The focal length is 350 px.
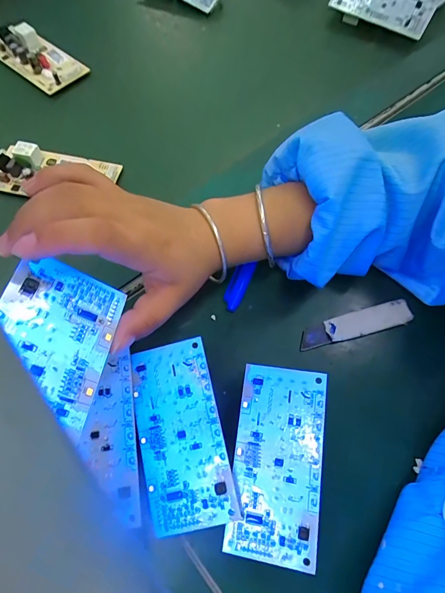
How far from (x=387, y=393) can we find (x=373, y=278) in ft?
0.309

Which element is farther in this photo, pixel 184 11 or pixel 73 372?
pixel 184 11

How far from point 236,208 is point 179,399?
13.9cm

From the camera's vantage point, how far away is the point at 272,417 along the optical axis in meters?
0.232

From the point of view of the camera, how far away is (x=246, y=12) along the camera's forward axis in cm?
45.8

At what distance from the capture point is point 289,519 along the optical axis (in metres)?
0.211

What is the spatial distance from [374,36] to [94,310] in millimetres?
458

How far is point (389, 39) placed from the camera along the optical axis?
1.346 ft

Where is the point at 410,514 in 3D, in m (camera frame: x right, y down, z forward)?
(0.112, 0.130, 0.206)

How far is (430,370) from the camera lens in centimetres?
26.1

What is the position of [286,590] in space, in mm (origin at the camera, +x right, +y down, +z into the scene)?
(40, 184, 214)

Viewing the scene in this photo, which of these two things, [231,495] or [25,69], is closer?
[231,495]

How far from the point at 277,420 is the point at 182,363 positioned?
0.074 m

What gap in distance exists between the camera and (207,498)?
8.44 inches

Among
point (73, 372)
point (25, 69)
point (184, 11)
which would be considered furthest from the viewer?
point (184, 11)

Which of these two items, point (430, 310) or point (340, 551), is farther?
point (430, 310)

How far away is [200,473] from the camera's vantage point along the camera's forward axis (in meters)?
0.218

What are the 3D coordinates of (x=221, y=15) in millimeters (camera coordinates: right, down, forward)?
(-1, -352, 441)

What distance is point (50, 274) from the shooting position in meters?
0.175

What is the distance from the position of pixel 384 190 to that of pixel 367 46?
295mm

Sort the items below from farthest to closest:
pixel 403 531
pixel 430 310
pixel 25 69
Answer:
pixel 25 69
pixel 430 310
pixel 403 531

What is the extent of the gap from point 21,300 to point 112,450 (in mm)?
115

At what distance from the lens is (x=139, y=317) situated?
0.194 meters
